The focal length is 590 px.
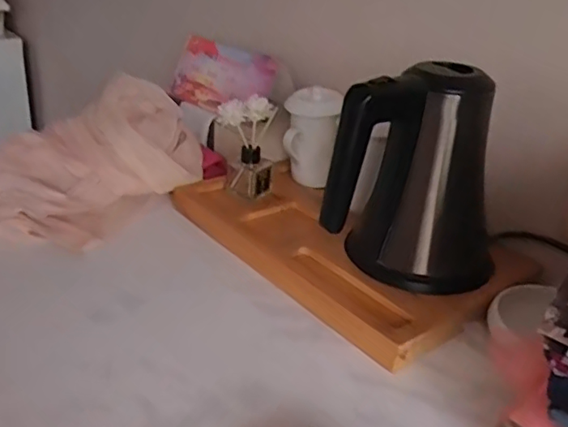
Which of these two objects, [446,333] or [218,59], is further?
[218,59]

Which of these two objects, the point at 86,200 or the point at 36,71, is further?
the point at 36,71

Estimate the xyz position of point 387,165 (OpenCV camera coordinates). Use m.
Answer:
(0.100, -0.046, 0.571)

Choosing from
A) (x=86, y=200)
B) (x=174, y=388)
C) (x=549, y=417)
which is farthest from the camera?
(x=86, y=200)

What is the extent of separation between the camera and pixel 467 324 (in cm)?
56.1

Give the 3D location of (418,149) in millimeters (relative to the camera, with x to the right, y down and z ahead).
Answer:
(125, -59, 553)

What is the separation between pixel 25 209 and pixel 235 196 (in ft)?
0.793

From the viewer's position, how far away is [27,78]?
1.777 meters

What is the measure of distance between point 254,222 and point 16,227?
0.263m

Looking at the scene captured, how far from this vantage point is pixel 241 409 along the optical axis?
1.546 feet

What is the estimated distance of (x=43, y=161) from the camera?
70.0 centimetres

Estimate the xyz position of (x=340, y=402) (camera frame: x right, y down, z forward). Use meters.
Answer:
(0.049, 0.164, 0.517)

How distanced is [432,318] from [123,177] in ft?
1.407

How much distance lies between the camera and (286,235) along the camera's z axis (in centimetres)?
72.5

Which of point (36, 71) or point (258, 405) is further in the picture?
point (36, 71)

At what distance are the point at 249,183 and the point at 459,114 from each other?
0.922ft

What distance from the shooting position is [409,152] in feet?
1.821

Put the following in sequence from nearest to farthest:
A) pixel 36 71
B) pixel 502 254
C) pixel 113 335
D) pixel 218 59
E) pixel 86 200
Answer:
pixel 113 335 < pixel 502 254 < pixel 86 200 < pixel 218 59 < pixel 36 71

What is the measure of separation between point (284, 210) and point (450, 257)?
8.43 inches

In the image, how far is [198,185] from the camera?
751 millimetres

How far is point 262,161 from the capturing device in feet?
2.373

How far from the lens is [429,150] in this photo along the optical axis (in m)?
0.553

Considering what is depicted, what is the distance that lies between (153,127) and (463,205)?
1.278 feet
